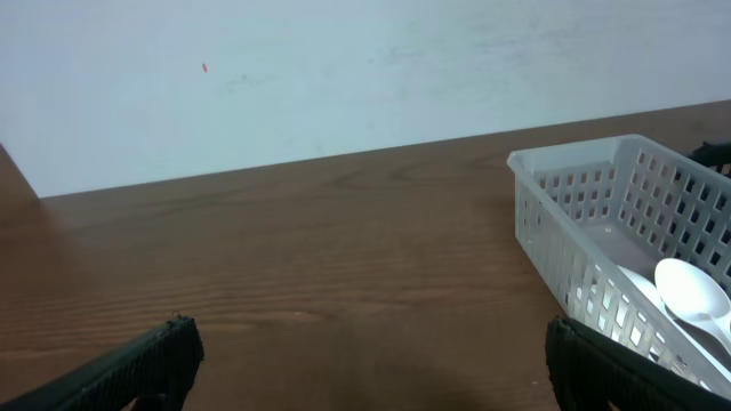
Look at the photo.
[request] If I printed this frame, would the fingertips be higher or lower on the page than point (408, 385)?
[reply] higher
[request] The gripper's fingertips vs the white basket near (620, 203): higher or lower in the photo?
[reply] lower
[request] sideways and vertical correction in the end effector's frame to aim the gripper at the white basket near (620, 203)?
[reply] right: 0.248 m, then down: 0.084 m
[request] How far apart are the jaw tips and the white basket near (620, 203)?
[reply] roughly 0.366 m
